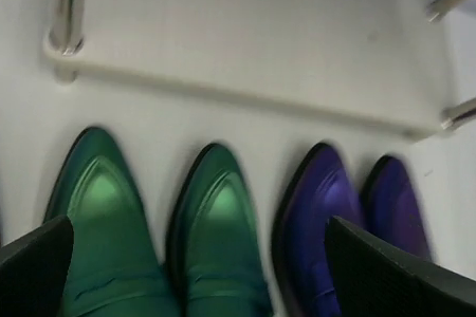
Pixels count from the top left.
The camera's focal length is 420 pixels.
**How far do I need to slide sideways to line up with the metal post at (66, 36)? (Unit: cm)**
11.4 cm left

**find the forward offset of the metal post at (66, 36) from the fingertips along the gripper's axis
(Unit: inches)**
9.3 in

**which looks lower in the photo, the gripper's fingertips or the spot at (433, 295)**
The spot at (433, 295)

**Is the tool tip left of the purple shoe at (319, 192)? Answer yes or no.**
Yes

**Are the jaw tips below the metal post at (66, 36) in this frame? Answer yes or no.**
Yes

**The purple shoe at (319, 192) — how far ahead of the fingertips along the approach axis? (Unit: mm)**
187 mm

